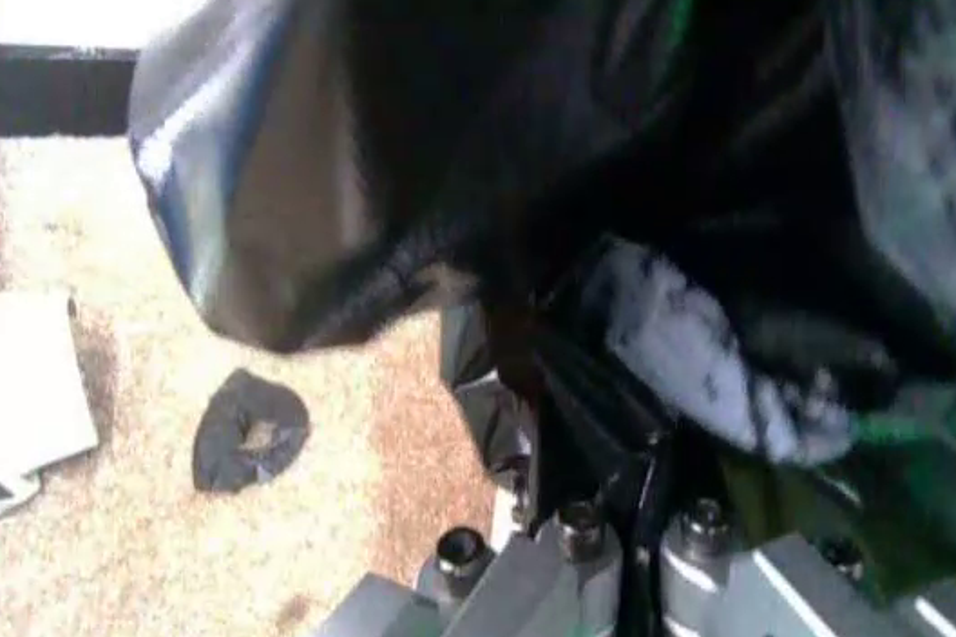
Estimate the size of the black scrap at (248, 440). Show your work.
Real size ≈ 5.6 cm
Endpoints: (202, 421), (292, 460)
Size in pixels = √((292 − 202)² + (460 − 421)²) = 98 px
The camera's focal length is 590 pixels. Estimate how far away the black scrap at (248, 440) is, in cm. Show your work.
Distance = focal length × real size ÷ size in pixels = 590 × 5.6 ÷ 98 = 33.7 cm
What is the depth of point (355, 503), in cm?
34.2
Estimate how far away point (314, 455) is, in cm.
35.1
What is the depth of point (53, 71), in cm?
40.1
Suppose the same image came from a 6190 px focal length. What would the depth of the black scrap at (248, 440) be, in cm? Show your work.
Distance = focal length × real size ÷ size in pixels = 6190 × 5.6 ÷ 98 = 353.7 cm
